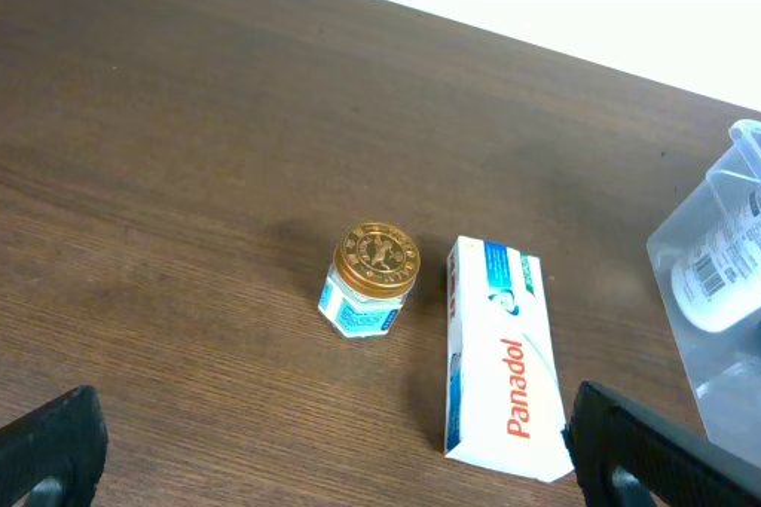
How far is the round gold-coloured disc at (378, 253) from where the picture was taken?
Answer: 225 mm
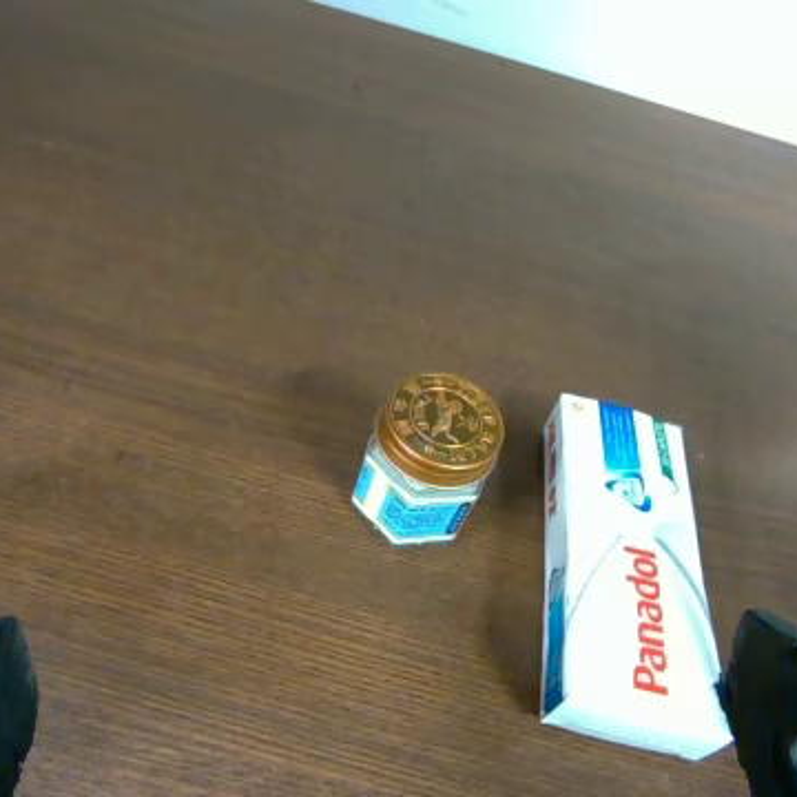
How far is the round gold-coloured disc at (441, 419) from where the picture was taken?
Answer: 225 mm
